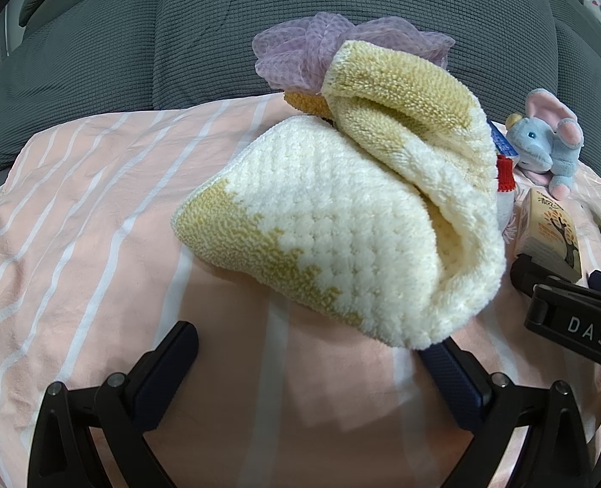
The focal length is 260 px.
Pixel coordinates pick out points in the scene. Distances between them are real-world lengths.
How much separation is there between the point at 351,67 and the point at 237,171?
6.5 cm

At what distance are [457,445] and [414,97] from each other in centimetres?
13.0

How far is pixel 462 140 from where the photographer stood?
0.070 metres

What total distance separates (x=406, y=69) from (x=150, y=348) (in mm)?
154

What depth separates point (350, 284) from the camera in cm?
7.7

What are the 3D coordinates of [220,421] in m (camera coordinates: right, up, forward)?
(-0.031, -0.068, 0.080)

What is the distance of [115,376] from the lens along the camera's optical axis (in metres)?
0.065

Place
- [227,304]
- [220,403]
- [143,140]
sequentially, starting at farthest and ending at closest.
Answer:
[143,140], [227,304], [220,403]

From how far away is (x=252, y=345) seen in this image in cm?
10.3

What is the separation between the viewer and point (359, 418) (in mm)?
80

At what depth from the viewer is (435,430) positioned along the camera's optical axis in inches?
2.83

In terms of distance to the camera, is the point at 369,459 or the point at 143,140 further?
the point at 143,140

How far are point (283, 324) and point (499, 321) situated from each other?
10.9 cm

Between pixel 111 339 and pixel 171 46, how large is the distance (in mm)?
367

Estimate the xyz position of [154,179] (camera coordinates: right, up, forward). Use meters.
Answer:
(-0.124, 0.055, 0.192)

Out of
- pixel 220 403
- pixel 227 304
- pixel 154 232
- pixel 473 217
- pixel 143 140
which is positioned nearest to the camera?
pixel 473 217

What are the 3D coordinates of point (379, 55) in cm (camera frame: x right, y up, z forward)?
(2.6, 6.5, 6.9)

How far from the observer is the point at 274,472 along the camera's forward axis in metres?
0.066

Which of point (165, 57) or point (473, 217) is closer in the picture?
point (473, 217)

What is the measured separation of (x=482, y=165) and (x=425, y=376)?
3.37 inches

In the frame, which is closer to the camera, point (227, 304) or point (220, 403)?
point (220, 403)

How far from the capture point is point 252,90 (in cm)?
29.9

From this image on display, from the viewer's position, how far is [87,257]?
13.6 cm
